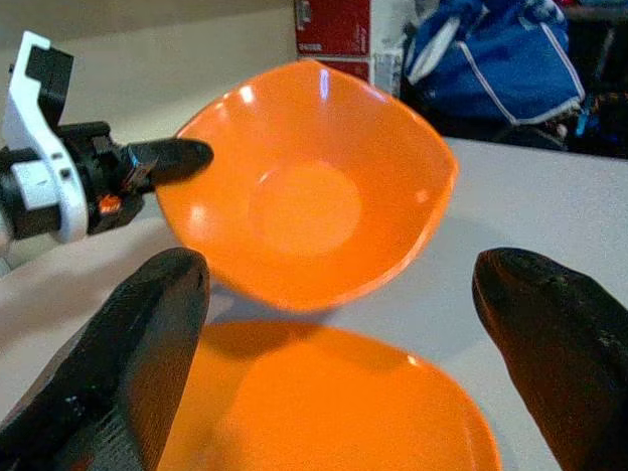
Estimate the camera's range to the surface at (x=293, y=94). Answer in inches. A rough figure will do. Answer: 12 inches.
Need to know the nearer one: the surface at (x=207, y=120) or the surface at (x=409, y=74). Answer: The surface at (x=207, y=120).
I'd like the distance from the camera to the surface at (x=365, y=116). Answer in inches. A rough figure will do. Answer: 12 inches.
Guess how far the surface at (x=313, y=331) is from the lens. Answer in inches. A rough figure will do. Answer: 11 inches.
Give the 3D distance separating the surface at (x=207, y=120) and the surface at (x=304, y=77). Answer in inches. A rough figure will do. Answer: 3 inches.
